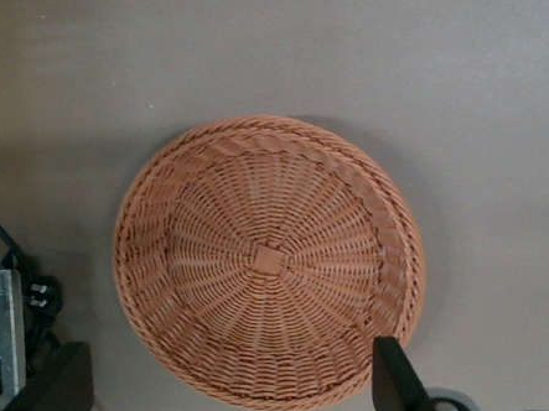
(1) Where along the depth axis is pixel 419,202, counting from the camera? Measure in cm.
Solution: The depth is 46 cm.
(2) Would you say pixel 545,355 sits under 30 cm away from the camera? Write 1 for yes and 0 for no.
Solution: 0
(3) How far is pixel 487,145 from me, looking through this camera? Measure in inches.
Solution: The depth is 17 in.
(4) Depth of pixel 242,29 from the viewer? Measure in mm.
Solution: It's about 445 mm away.
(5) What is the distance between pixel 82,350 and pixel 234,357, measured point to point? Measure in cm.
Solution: They're about 39 cm apart.
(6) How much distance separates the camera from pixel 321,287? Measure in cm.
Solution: Looks like 48 cm.
